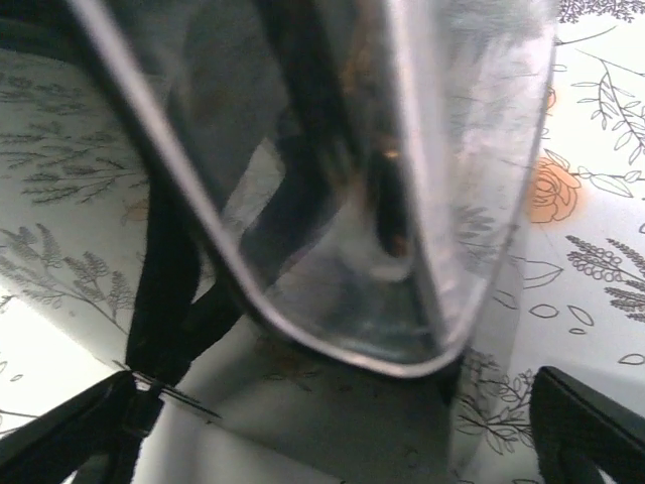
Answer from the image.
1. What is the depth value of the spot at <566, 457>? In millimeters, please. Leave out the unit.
69
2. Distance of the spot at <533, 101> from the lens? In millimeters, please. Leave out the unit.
147
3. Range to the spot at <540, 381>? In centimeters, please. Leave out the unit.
8.4
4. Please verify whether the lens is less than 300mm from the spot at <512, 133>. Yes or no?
Yes.
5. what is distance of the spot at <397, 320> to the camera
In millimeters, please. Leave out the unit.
108
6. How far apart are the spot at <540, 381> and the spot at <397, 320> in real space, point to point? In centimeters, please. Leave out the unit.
3.5
